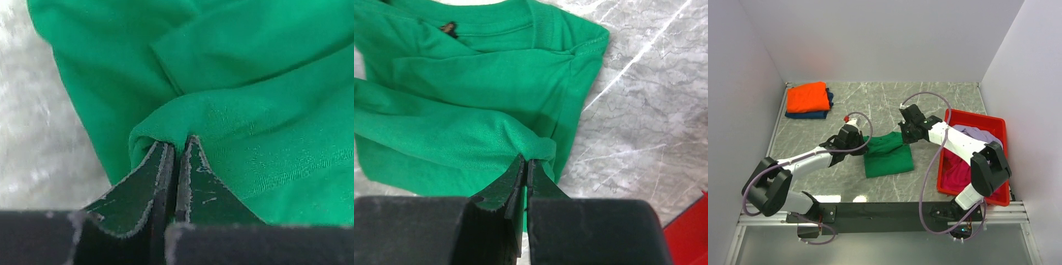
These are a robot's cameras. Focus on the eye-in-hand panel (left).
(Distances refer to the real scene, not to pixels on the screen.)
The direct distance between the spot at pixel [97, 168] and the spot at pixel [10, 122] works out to 45mm.
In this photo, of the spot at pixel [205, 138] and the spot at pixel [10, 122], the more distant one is the spot at pixel [10, 122].
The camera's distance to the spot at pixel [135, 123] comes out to 189mm.
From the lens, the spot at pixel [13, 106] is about 178mm away.
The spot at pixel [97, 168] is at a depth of 200mm.
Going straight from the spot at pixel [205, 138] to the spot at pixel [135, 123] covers 49mm.
